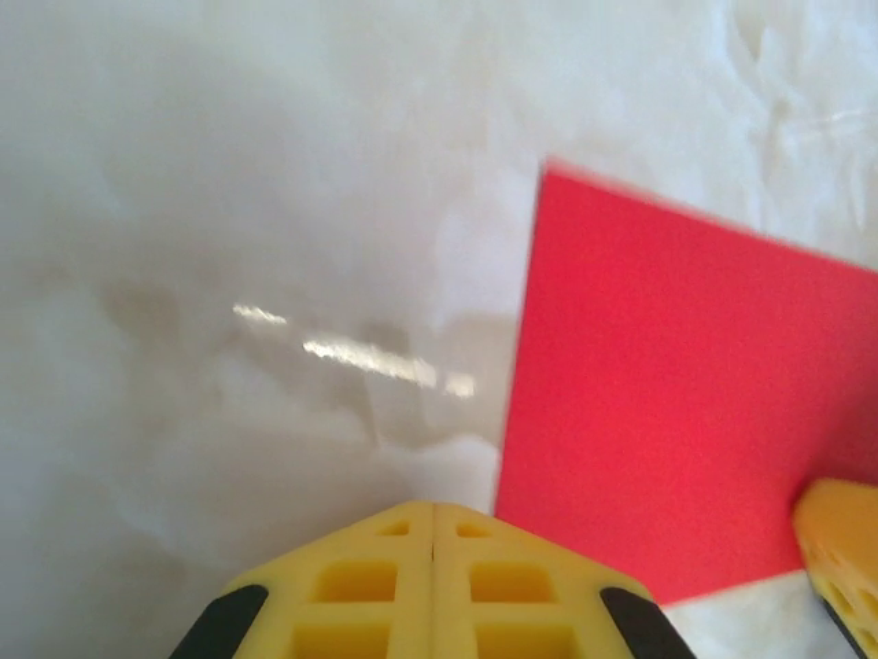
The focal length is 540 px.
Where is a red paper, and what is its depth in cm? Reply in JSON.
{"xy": [696, 370], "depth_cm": 13.1}
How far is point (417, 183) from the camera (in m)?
0.09
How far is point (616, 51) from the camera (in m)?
0.11
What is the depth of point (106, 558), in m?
0.07
